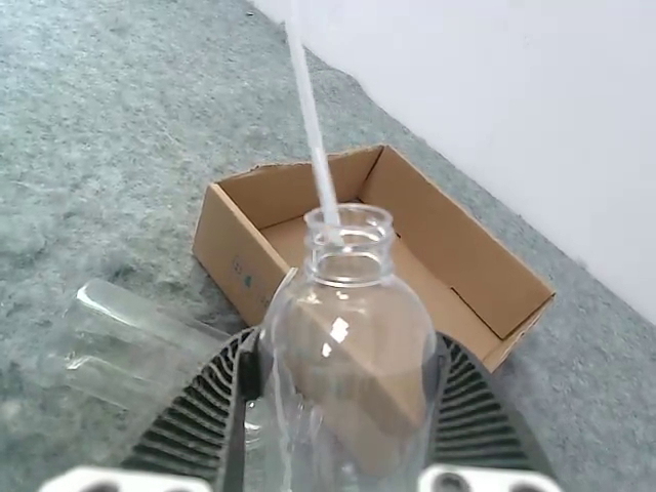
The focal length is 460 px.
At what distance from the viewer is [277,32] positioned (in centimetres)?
52.2

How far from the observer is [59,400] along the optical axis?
0.606 feet

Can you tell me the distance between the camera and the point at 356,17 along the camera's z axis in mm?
484

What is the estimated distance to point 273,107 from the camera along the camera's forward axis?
1.340ft

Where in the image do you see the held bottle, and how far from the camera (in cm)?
[349,379], 10.9 cm

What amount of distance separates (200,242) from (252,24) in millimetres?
360

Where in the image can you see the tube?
(313, 133)

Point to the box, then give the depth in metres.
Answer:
(411, 236), 0.337 metres

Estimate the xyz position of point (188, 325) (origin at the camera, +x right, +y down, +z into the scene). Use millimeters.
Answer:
(-74, 39, 229)

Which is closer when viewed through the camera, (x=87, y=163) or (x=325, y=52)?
(x=87, y=163)

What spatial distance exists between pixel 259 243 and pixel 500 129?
30.9cm

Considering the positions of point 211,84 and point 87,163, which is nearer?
point 87,163

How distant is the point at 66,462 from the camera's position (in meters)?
0.17

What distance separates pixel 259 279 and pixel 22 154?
16.1 cm

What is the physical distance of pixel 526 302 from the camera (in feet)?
0.96

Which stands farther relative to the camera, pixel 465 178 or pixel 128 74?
pixel 465 178

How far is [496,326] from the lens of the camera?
1.013 feet

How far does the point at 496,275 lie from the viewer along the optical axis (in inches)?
11.85

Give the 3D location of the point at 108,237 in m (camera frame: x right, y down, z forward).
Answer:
(-0.122, -0.005, 0.247)

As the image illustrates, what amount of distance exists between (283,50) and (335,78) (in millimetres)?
63
